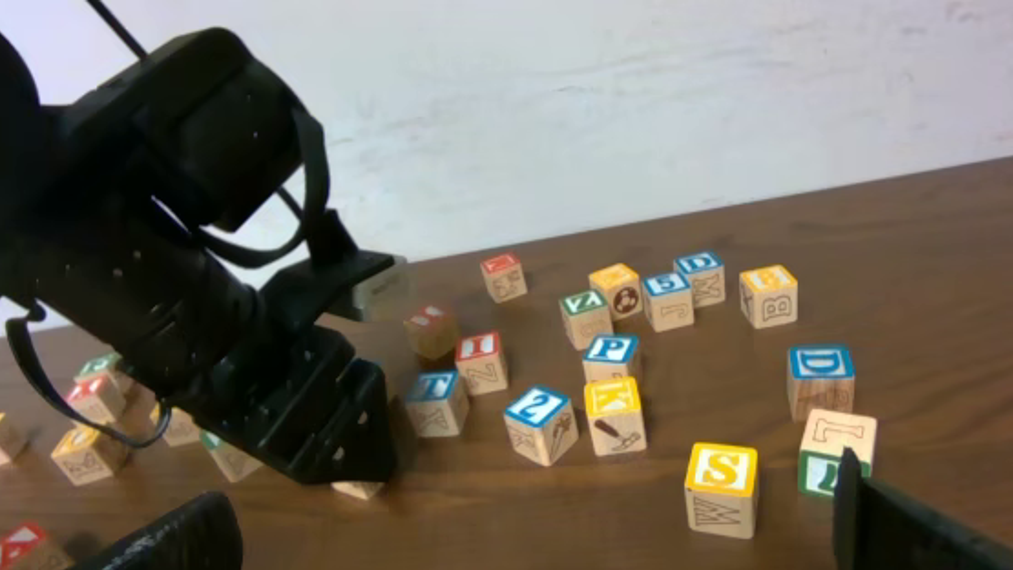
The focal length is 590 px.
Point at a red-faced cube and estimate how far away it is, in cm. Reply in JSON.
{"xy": [480, 362], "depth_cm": 40.1}
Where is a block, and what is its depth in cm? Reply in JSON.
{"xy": [723, 464], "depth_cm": 27.3}
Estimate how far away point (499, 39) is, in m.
0.53
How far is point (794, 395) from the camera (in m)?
0.32
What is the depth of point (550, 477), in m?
0.33
